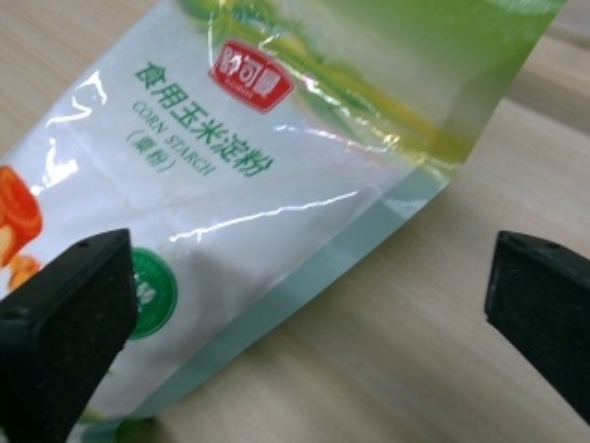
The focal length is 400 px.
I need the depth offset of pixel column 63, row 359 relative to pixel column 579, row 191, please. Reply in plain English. I'd say -75 millimeters.
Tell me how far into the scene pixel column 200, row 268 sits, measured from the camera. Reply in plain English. Estimated at 112 millimeters.
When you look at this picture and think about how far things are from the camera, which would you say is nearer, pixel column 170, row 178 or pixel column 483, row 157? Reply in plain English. Pixel column 170, row 178 is closer to the camera.
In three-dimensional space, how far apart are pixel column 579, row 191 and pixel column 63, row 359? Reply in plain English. Approximately 155 millimeters.
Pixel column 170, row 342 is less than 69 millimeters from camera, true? no
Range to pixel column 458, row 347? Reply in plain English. That's 130 millimeters.
